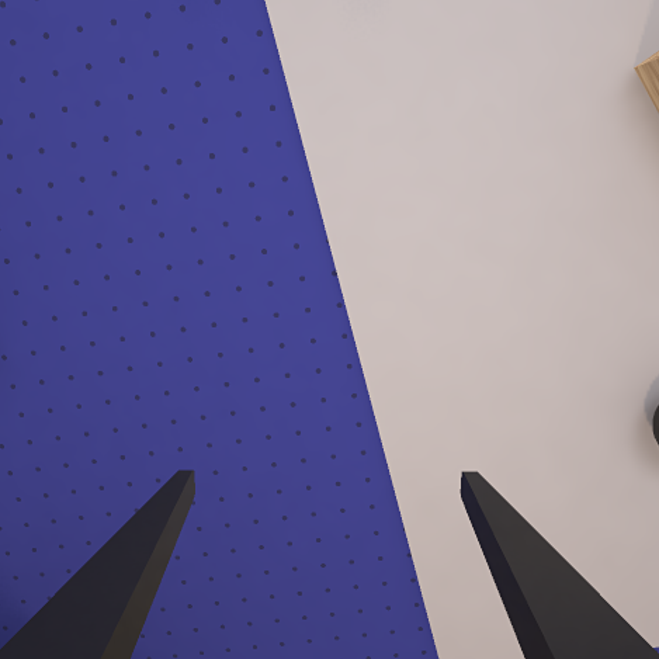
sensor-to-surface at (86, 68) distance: 29.6 centimeters
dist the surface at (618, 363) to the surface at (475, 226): 10.5 centimeters
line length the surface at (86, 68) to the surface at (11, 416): 19.2 centimeters
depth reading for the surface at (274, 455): 34.3 centimeters
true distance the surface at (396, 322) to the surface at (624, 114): 14.6 centimeters
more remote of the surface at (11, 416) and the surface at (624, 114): The surface at (11, 416)
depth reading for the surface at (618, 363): 32.3 centimeters
